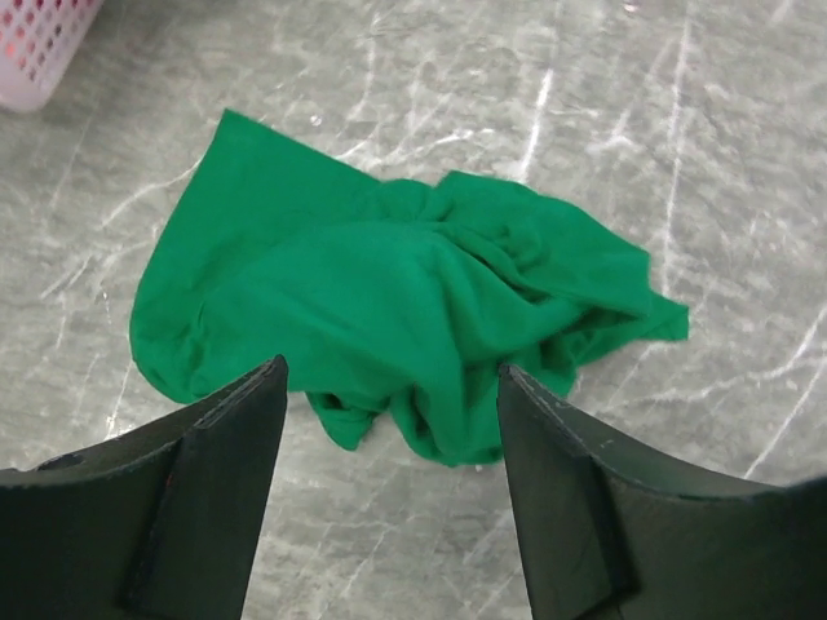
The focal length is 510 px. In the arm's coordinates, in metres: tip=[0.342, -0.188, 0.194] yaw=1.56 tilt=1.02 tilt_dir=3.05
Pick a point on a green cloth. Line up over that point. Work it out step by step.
Green cloth: pixel (394, 291)
Spot straight below the gripper: (369, 377)
Offset right in the image ≈ 0.012 m
Offset up in the image ≈ 0.046 m
Image right, in the arm's axes = (cos(yaw), sin(yaw)) = (cos(1.56), sin(1.56)) = (0.011, 1.000)
Image up, in the arm's axes = (-sin(yaw), cos(yaw)) = (-1.000, 0.011)
Move = offset right · image right + offset up · image up = 0.012 · (0.011, 1.000) + 0.046 · (-1.000, 0.011) = (-0.046, 0.013) m
New position = tip + move = (0.342, -0.188) + (-0.046, 0.013) = (0.296, -0.175) m
Length of the move = √((-0.046)² + 0.013²) = 0.048 m
Lined up before the move (within 0.02 m)? 0.048 ≥ 0.02, so no
